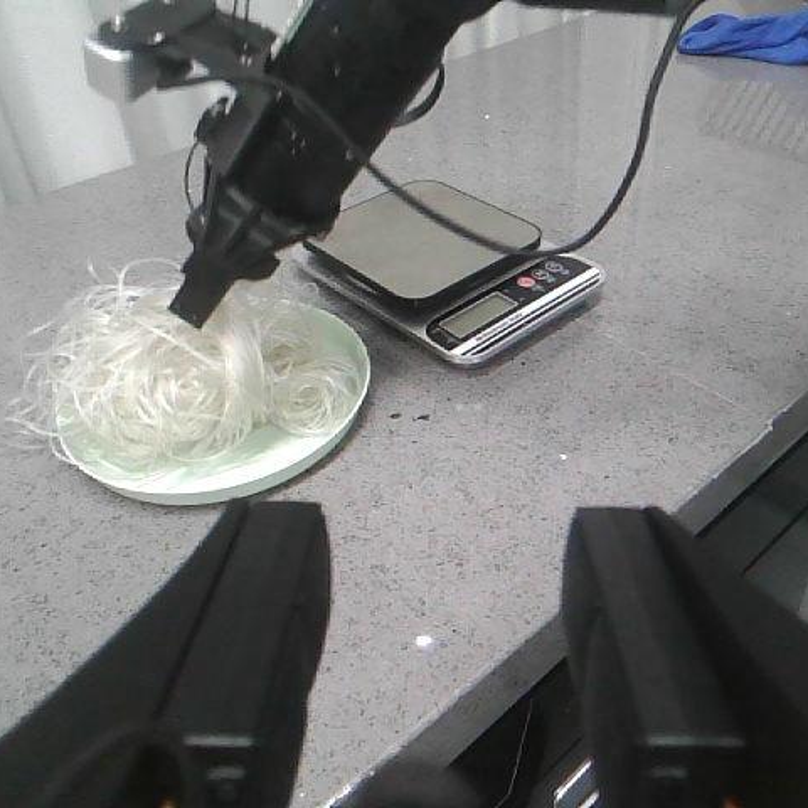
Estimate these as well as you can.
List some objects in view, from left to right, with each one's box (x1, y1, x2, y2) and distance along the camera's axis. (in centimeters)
light green plate: [62, 305, 370, 505], 45.3 cm
digital kitchen scale: [303, 180, 606, 365], 55.1 cm

